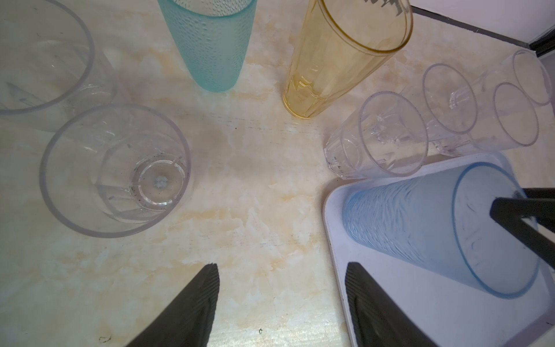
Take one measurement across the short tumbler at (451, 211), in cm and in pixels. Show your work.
Real span ≈ 7.5 cm
Opposite edges: (429, 269), (469, 165)
Span in pixels = √((469 - 429)² + (269 - 165)²) = 111 px
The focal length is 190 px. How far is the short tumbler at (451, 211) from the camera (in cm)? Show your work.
Distance = focal length · real span / span in pixels = 190 · 7.5 / 111 = 12.8 cm
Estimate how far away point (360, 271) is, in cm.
8.4
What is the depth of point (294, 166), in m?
0.254
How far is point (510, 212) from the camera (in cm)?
13.4
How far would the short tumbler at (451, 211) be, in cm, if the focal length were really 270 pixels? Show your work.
Distance = focal length · real span / span in pixels = 270 · 7.5 / 111 = 18.2 cm
